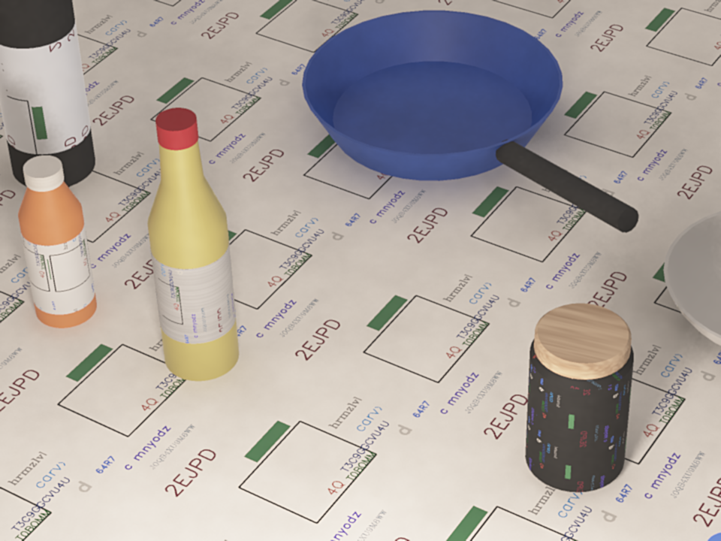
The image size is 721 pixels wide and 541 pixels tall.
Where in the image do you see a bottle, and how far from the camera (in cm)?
[191,258], 138.5 cm

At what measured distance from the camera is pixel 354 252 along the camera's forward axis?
1584 mm

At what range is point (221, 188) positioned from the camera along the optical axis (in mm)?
1658

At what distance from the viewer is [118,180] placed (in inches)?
65.82

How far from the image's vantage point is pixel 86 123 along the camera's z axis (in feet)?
5.424

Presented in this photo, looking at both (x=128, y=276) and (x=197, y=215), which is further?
(x=128, y=276)

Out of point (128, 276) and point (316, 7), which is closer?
point (128, 276)

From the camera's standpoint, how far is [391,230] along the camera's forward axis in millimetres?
1606

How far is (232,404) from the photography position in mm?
1443

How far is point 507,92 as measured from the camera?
175.7 centimetres

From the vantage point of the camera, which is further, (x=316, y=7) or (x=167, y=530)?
(x=316, y=7)

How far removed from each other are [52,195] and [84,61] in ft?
1.337

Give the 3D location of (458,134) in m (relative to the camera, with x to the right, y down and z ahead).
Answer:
(0.090, -0.126, 1.707)

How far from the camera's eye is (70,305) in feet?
4.935

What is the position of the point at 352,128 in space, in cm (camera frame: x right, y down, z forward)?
(-0.7, -13.2, 171.8)

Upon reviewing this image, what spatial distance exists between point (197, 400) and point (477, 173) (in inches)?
14.51

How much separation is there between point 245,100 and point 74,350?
0.372 metres

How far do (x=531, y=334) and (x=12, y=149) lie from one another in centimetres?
50.1
